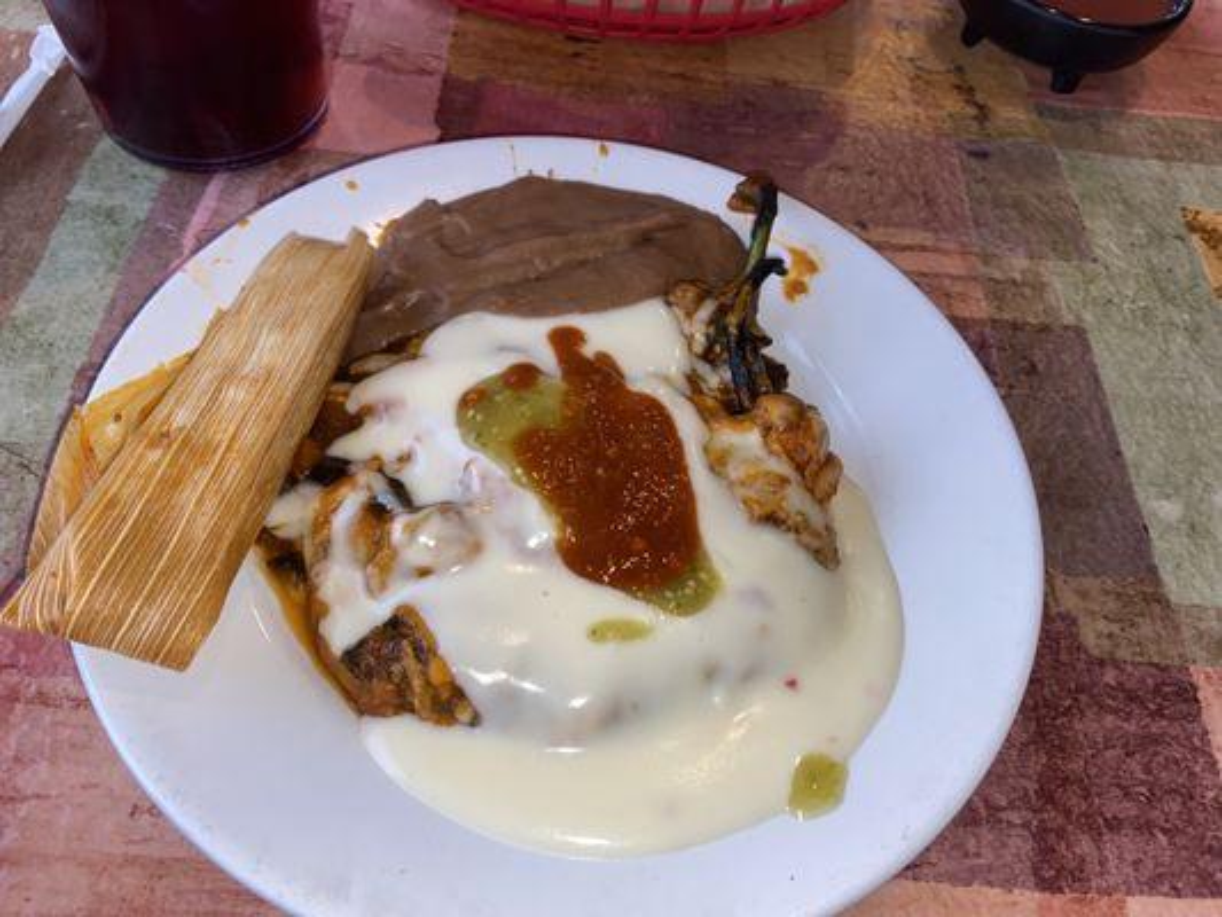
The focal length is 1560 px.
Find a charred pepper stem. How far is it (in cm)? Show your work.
Location: (746, 296)
Edges: (741, 411), (757, 175)
Span in the image = sqrt((757 - 741)^2 + (411 - 175)^2) = 237 px
Actual span: about 7.6 cm
Distance = focal length * actual span / span in the image = 1560 * 7.6 / 237 = 50.0 cm
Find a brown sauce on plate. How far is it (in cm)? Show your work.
Location: (613, 475)
Edges: (560, 328), (652, 588)
Span in the image = sqrt((652 - 560)^2 + (588 - 328)^2) = 276 px
Actual span: about 8.0 cm
Distance = focal length * actual span / span in the image = 1560 * 8.0 / 276 = 45.2 cm
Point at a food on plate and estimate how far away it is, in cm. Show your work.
Location: (507, 514)
Edges: (81, 411), (899, 624)
Span in the image = sqrt((899 - 81)^2 + (624 - 411)^2) = 845 px
Actual span: about 24.6 cm
Distance = focal length * actual span / span in the image = 1560 * 24.6 / 845 = 45.4 cm
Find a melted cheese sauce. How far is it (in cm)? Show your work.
Location: (539, 622)
Edges: (351, 406), (792, 773)
Span in the image = sqrt((792 - 351)^2 + (773 - 406)^2) = 574 px
Actual span: about 16.1 cm
Distance = focal length * actual span / span in the image = 1560 * 16.1 / 574 = 43.8 cm
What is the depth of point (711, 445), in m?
0.472
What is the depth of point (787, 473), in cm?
46.8
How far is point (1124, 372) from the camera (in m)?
0.590
